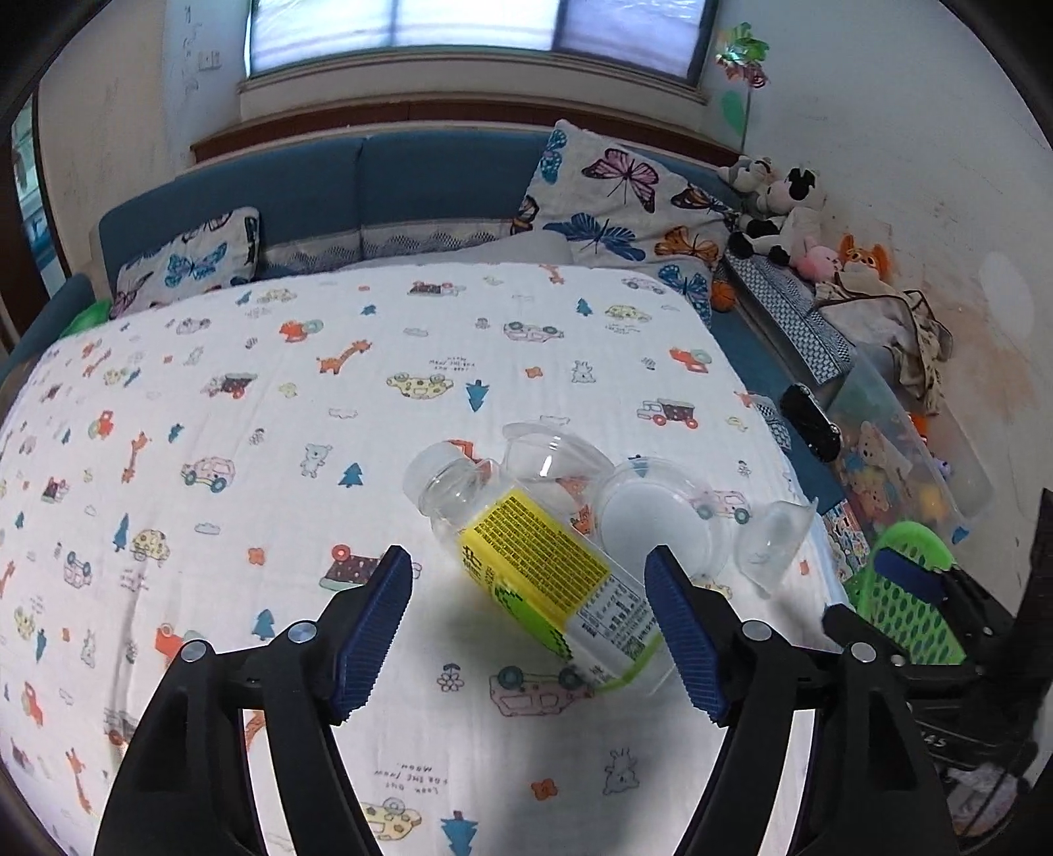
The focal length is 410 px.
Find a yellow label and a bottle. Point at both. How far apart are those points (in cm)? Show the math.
Yellow label: pixel (517, 545), depth ≈ 17.5 cm
Bottle: pixel (568, 592), depth ≈ 16.4 cm
Difference across the image ≈ 2.8 cm
Depth difference = 17.5 - 16.4 = 1.1 cm
Straight-line distance = √(difference across the image² + depth difference²) = √(2.8² + 1.1²) = 3.0 cm
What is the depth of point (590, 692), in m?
0.184
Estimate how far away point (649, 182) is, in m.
0.861
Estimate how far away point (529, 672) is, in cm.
18.8
